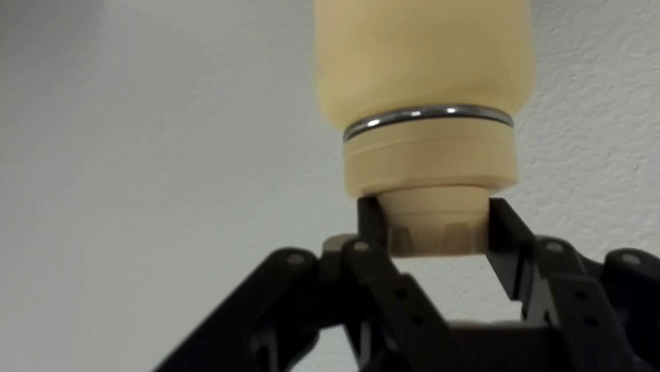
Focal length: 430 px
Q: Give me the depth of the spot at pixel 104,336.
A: 0.820 m
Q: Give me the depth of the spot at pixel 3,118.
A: 1.296 m
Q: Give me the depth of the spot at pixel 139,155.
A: 0.769 m
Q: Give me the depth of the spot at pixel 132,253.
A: 0.769 m
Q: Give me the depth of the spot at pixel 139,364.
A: 0.738 m
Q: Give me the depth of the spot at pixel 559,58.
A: 0.333 m
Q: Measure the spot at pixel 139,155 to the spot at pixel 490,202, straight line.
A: 0.729 m
